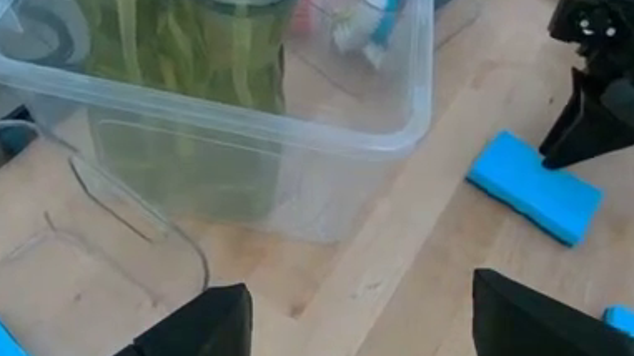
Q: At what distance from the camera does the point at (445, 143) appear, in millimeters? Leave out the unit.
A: 494
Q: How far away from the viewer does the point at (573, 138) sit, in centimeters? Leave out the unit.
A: 43.9
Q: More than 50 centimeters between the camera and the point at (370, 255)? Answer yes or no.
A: No
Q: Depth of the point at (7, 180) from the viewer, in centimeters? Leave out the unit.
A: 39.9
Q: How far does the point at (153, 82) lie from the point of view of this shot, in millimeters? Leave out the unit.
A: 331
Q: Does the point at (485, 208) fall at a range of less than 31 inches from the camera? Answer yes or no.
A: Yes
